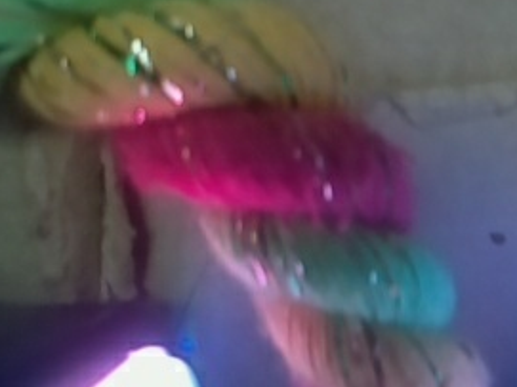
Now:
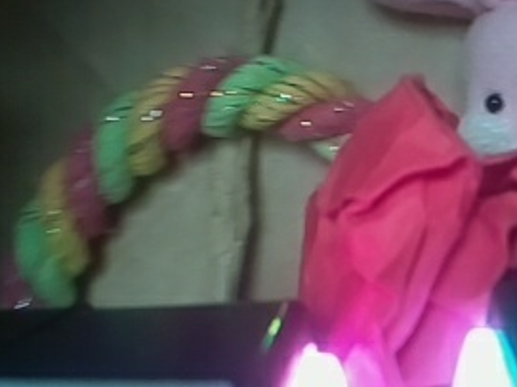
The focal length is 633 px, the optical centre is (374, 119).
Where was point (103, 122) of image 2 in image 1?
out of view
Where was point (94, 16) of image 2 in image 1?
out of view
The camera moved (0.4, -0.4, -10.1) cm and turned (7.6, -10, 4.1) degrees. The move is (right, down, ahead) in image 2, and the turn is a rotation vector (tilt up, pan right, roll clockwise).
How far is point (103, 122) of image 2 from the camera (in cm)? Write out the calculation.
Match in image 1: out of view, so can't triangulate
Depth ≈ 14.6 cm
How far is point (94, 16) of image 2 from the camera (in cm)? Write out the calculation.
Match in image 1: out of view, so can't triangulate
Depth ≈ 16.3 cm
